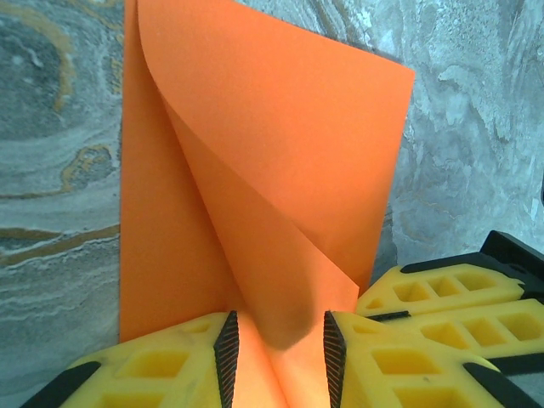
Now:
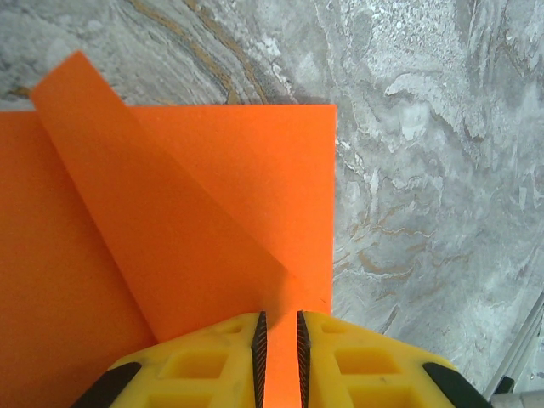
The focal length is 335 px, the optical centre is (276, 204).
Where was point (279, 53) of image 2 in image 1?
[370, 25]
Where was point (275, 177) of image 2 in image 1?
[355, 125]
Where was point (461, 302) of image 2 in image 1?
hidden
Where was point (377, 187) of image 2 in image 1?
[421, 159]
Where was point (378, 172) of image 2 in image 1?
[424, 145]
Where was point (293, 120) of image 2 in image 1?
[373, 81]
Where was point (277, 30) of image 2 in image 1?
[372, 6]
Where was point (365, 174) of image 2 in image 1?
[414, 145]
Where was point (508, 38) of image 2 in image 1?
[539, 54]
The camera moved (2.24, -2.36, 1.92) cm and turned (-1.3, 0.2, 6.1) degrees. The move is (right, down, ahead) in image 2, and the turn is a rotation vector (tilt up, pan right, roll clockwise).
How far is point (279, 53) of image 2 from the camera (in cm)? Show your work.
Match in image 1: (370, 25)
Lens distortion: small
Corrected for the turn = (370, 25) rotated by (1.3, -0.2, -6.1) degrees = (350, 6)
Parallax in x = 350 - 279 = 71 px
Pixels from centre = 350 - 276 = 74 px
Depth = (focal length * move right - pixels from centre * move ahead) / parallax = (335 * 2.24 - 74 * 1.92) / 71 = (750.4 - 142.08) / 71 = 608.32 / 71 = 8.6 cm
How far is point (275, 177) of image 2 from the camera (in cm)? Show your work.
Match in image 1: (355, 125)
Lens distortion: small
Corrected for the turn = (355, 125) rotated by (1.3, -0.2, -6.1) degrees = (345, 109)
Parallax in x = 345 - 275 = 70 px
Pixels from centre = 345 - 276 = 69 px
Depth = (focal length * move right - pixels from centre * move ahead) / parallax = (335 * 2.24 - 69 * 1.92) / 70 = (750.4 - 132.48) / 70 = 617.92 / 70 = 8.8 cm
